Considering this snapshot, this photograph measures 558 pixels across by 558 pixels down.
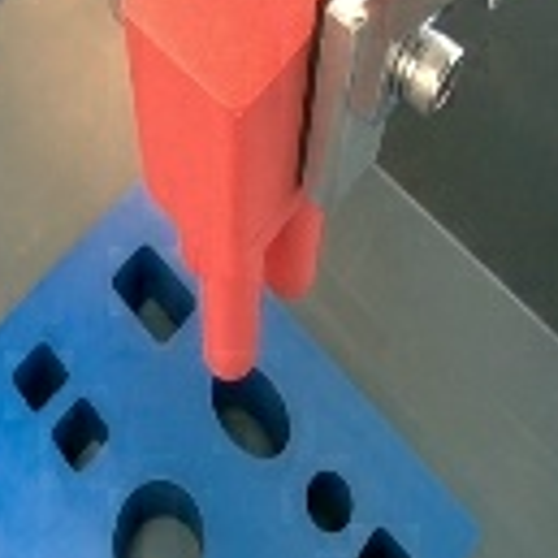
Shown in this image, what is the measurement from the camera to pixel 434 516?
34.1 centimetres

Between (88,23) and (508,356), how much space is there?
0.347 meters

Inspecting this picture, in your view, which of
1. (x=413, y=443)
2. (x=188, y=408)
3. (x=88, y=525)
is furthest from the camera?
(x=413, y=443)

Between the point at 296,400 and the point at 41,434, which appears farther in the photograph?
the point at 296,400

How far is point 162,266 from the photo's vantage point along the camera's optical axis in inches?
15.09

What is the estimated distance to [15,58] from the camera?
18.94 inches

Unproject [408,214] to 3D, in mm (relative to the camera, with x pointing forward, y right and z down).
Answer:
(465, 86, -33)

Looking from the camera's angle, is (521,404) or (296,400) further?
(521,404)

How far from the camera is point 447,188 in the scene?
0.445 meters

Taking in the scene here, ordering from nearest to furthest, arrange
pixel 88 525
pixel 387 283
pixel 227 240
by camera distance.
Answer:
pixel 227 240
pixel 88 525
pixel 387 283

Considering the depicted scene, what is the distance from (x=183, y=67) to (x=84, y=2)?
44.8 centimetres

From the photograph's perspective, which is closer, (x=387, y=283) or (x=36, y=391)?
(x=36, y=391)

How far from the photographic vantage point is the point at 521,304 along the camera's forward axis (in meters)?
0.449

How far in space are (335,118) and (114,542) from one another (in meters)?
0.251

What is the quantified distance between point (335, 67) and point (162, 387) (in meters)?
0.256

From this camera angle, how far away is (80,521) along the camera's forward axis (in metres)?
0.319

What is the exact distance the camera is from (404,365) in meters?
0.424

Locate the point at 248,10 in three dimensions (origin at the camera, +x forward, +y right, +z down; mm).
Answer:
(111, -5, -34)

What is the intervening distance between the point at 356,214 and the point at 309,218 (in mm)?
293

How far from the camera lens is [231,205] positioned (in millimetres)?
122

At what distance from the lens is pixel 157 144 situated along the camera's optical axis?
130 mm

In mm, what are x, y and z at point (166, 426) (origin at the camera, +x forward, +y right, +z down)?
(341, -57, 55)

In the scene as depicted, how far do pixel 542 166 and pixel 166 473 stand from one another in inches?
9.52
